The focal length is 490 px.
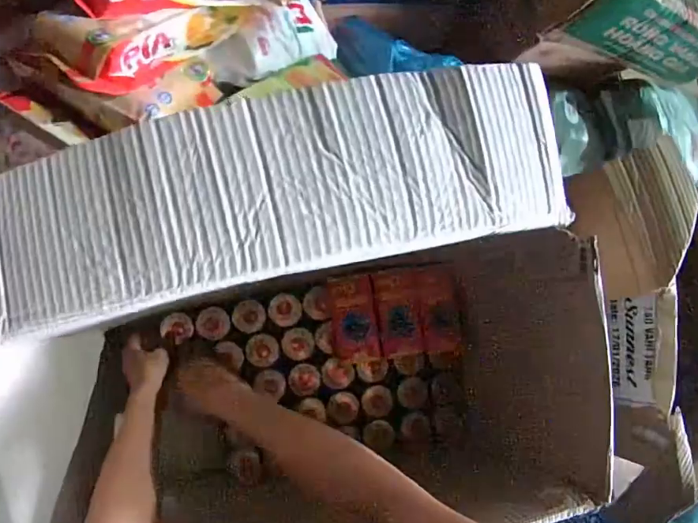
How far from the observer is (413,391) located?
2.286 ft

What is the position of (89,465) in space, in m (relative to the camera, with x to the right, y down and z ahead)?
(-0.251, 0.200, 0.397)

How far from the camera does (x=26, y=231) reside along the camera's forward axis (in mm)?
300

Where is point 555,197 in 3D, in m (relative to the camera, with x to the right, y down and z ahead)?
(0.177, -0.059, 0.384)

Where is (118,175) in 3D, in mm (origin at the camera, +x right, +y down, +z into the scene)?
(-159, -66, 315)

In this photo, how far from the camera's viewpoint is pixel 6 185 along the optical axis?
30.0 cm

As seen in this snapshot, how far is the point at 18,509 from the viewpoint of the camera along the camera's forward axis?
28.2cm

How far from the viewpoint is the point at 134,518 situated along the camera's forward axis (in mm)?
335

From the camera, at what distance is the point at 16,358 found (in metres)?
0.301

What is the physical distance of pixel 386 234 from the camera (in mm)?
349

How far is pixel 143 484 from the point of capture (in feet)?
1.245

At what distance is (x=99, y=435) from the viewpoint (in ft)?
1.447
